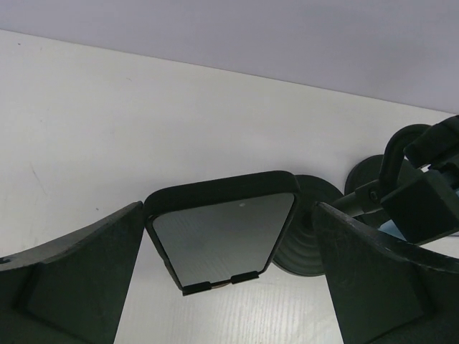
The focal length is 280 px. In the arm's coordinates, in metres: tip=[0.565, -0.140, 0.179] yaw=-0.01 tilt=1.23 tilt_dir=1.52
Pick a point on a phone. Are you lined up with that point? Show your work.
Phone: pixel (222, 240)
Spot straight below the gripper: (228, 208)
Offset right in the picture ≈ -0.001 m
Offset up in the picture ≈ -0.014 m
Picture right, in the arm's axes = (cos(yaw), sin(yaw)) = (cos(-0.01), sin(-0.01)) = (1.000, -0.010)
Picture up, in the arm's axes = (-sin(yaw), cos(yaw)) = (0.010, 1.000)
Move = offset right × picture right + offset up × picture up = -0.001 × (1.000, -0.010) + (-0.014) × (0.010, 1.000) = (-0.001, -0.014) m
Goal = tip + move = (0.565, -0.140) + (-0.001, -0.014) = (0.564, -0.154) m
Length of the move = √((-0.001)² + (-0.014)²) = 0.014 m
Lined up (within 0.02 m)? 0.014 < 0.02, so yes
